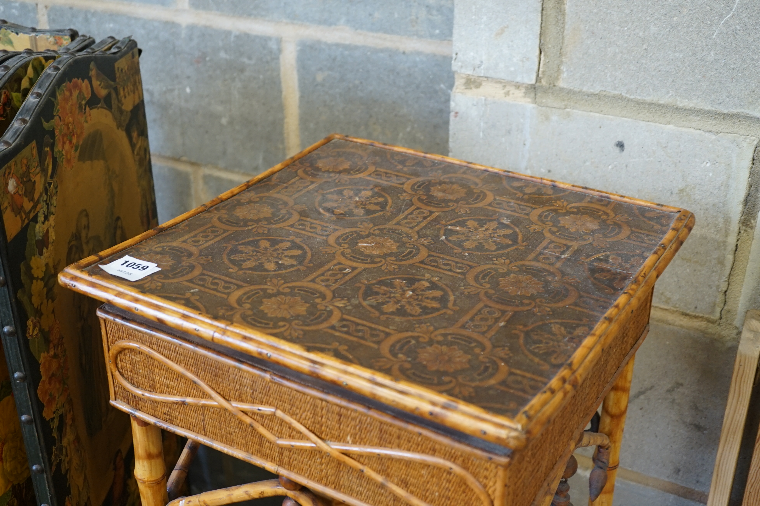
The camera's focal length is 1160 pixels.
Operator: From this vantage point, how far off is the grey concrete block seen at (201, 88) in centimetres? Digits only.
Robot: 190.8
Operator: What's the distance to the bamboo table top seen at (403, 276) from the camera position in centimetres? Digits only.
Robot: 122.0
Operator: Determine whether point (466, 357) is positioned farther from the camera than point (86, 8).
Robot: no
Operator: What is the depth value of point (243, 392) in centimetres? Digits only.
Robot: 116.7
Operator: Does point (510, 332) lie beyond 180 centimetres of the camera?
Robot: no
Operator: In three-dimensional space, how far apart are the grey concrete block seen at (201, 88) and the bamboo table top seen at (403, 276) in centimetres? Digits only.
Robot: 81.4
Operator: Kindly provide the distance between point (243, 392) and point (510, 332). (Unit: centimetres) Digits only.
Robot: 27.5
